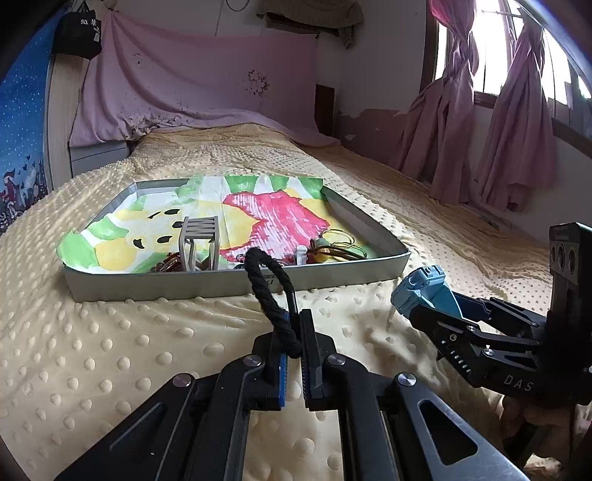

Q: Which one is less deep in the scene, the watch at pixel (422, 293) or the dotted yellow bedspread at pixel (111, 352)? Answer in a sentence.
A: Between the watch at pixel (422, 293) and the dotted yellow bedspread at pixel (111, 352), the one that comes first in depth is the dotted yellow bedspread.
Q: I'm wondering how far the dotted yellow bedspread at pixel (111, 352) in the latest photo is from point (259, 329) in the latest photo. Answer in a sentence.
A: The 3D distance between point (259, 329) in the latest photo and the dotted yellow bedspread at pixel (111, 352) in the latest photo comes to 11 cm.
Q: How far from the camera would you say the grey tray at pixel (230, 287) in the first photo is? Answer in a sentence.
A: Seen from the camera, the grey tray at pixel (230, 287) in the first photo lies at a depth of 17 cm.
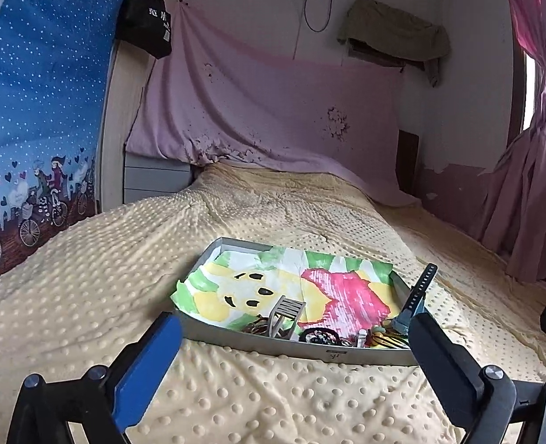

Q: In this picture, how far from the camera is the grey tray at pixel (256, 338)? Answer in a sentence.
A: The distance from the camera to the grey tray at pixel (256, 338) comes out to 26 cm.
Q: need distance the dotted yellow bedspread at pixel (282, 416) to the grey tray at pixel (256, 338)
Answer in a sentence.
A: The 3D distance between the dotted yellow bedspread at pixel (282, 416) and the grey tray at pixel (256, 338) comes to 9 cm.
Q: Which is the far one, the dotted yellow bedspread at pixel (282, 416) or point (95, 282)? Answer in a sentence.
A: Seen from the camera, of the dotted yellow bedspread at pixel (282, 416) and point (95, 282) the further one is point (95, 282).
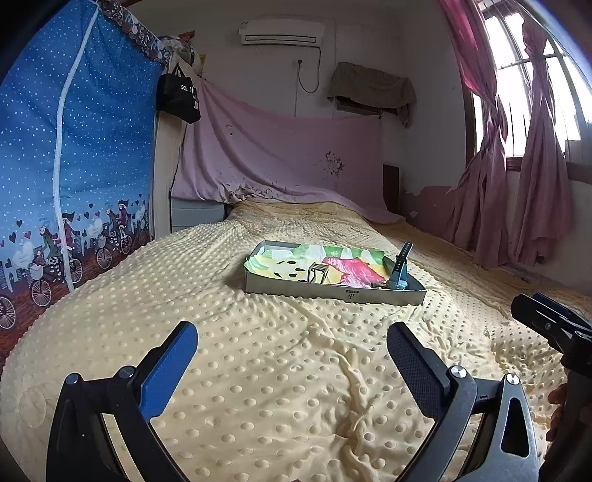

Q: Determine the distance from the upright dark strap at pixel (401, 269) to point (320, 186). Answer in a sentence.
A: A straight line from the upright dark strap at pixel (401, 269) to point (320, 186) would be 148 cm long.
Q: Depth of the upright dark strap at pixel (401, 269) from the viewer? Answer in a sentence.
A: The camera sees the upright dark strap at pixel (401, 269) at a depth of 43 cm.
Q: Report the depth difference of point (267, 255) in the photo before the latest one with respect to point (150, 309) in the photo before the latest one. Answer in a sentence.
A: Point (267, 255) in the photo before the latest one sits deeper in the scene than point (150, 309) in the photo before the latest one, by 19 cm.
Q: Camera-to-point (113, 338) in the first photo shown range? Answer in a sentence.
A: Point (113, 338) in the first photo shown appears at a camera distance of 12 cm.
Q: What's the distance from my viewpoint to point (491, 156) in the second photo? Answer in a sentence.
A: From the lens, point (491, 156) in the second photo is about 101 cm away.
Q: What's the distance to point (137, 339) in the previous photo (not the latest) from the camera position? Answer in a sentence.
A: Along the camera's viewing axis, point (137, 339) in the previous photo (not the latest) is 25 cm out.
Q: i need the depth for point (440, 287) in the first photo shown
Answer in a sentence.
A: Point (440, 287) in the first photo shown lies at roughly 15 cm from the camera.
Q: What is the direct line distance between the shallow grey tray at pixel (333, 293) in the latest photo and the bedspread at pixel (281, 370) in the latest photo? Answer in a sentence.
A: The real-world distance between the shallow grey tray at pixel (333, 293) in the latest photo and the bedspread at pixel (281, 370) in the latest photo is approximately 18 cm.
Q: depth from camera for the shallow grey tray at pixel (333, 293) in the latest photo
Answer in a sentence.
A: The shallow grey tray at pixel (333, 293) in the latest photo is at a depth of 37 cm.
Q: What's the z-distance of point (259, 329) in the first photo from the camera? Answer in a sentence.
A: Looking through the camera, point (259, 329) in the first photo is about 15 cm away.
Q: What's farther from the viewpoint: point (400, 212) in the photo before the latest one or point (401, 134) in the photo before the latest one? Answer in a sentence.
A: Of the pair point (400, 212) in the photo before the latest one and point (401, 134) in the photo before the latest one, the one farther out is point (401, 134) in the photo before the latest one.
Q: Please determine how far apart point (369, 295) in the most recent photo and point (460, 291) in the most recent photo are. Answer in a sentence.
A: Point (369, 295) in the most recent photo and point (460, 291) in the most recent photo are 48 cm apart.
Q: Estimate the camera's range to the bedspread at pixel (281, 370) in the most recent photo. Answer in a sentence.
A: Seen from the camera, the bedspread at pixel (281, 370) in the most recent photo lies at a depth of 22 cm.
